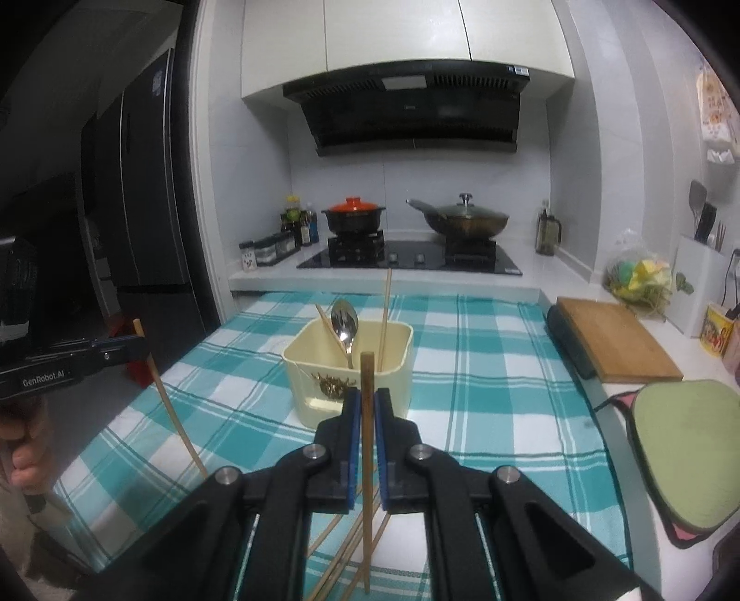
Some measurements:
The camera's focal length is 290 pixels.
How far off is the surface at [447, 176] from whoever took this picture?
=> 44.0 in
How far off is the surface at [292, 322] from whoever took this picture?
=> 28.2 in
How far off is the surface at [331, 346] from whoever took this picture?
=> 18.0 in
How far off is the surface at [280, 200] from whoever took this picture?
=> 48.2 in
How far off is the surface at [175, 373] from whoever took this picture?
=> 20.7 in
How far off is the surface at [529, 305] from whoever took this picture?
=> 27.5 in
